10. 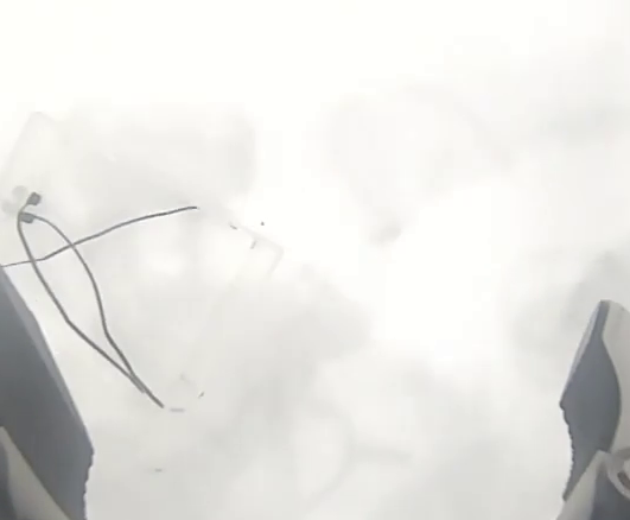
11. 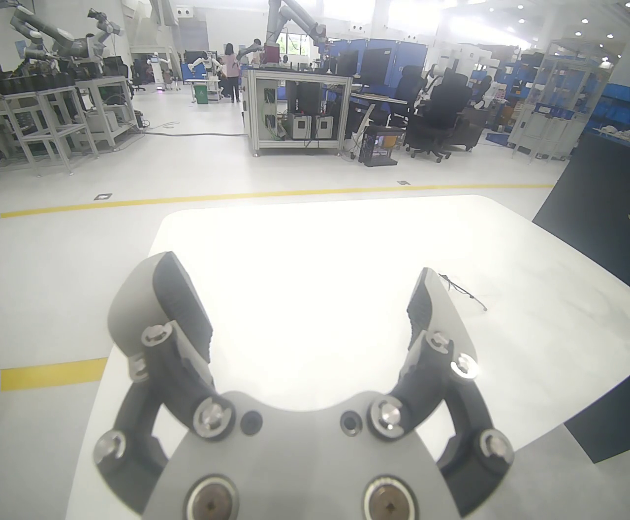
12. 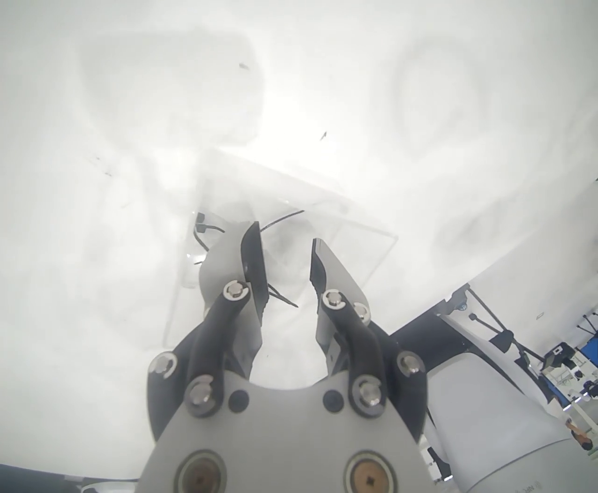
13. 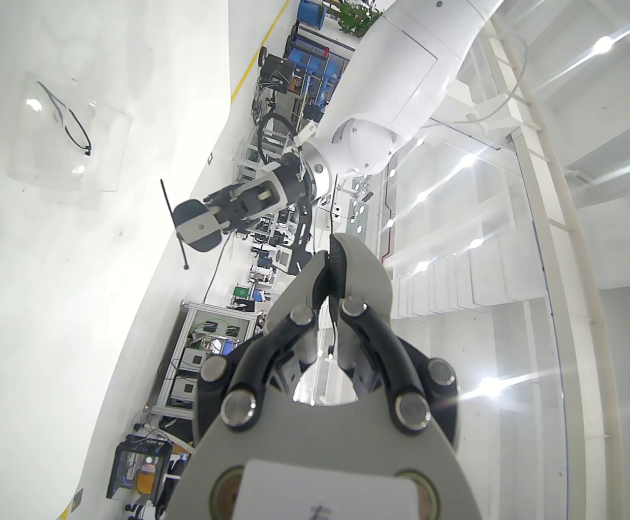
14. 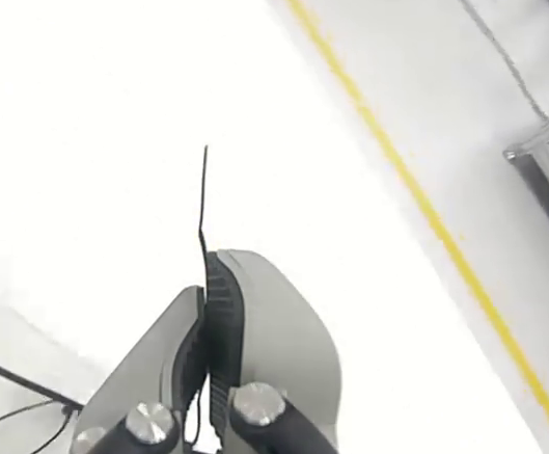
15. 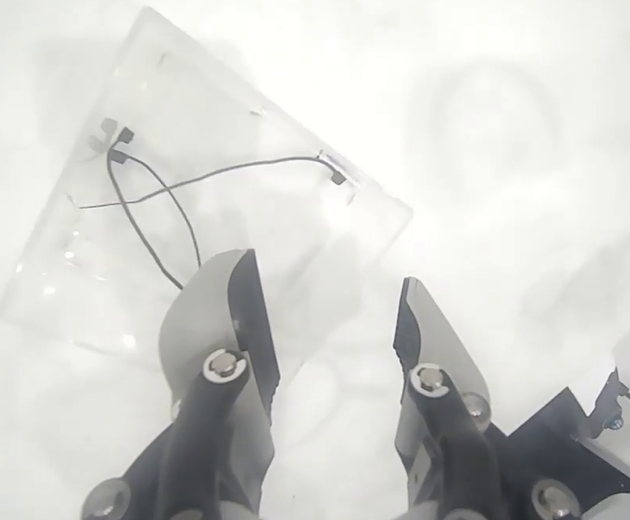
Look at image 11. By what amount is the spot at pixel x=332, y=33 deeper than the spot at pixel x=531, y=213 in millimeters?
Approximately 2945 millimeters.
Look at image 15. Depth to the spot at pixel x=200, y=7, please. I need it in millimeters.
Estimated at 133 millimeters.
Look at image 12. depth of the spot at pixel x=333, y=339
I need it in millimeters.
It's 80 millimeters away.
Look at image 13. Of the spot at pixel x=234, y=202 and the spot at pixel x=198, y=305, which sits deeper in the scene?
The spot at pixel x=198, y=305, it's more distant.
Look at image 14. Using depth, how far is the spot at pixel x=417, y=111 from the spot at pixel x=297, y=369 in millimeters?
Straight line: 2610 millimeters.
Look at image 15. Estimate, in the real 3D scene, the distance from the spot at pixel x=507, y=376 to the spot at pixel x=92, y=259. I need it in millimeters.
About 248 millimeters.
